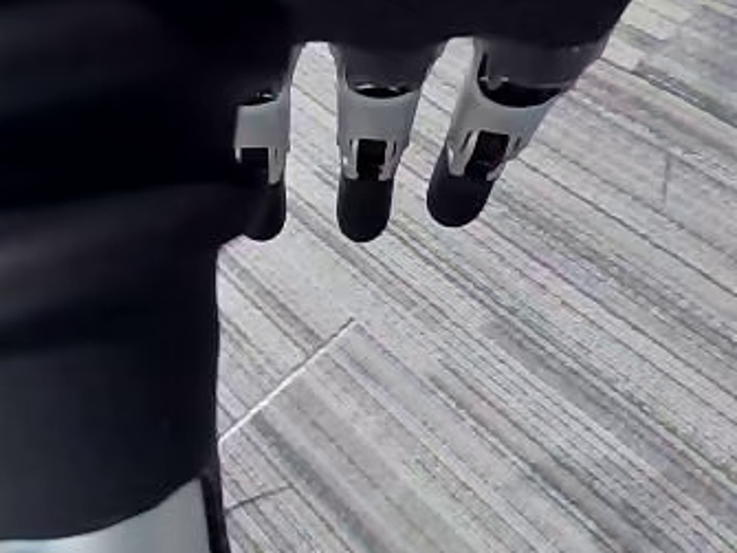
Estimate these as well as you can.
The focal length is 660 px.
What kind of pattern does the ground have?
thin streaky stripes
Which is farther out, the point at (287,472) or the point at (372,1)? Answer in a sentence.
It's the point at (287,472).
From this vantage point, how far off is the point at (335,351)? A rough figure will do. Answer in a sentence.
The depth is 56 centimeters.
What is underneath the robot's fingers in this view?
the floor
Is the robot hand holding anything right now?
No, the visible fingers don't appear to be holding anything.
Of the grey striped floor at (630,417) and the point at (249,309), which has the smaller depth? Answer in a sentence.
It's the grey striped floor at (630,417).
